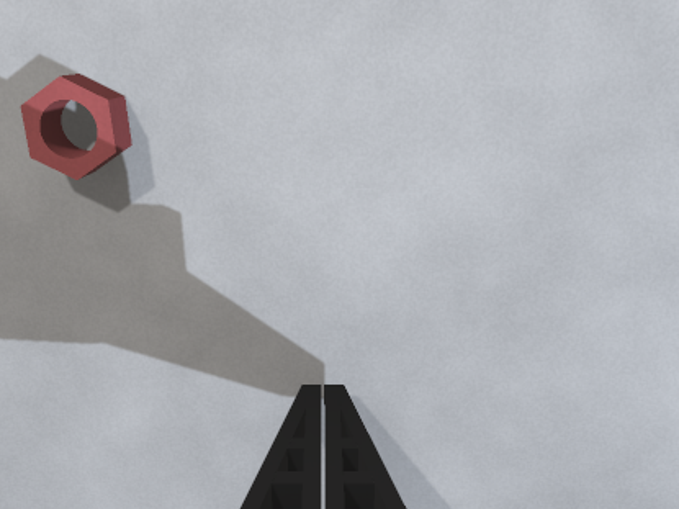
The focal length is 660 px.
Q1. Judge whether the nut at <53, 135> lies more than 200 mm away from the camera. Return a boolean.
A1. False

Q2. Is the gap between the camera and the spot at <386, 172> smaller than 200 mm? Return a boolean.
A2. True

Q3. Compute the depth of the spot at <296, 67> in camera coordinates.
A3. 141 mm.

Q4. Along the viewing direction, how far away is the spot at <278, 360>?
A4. 164 mm.

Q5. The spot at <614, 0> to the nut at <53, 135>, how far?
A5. 123 mm.

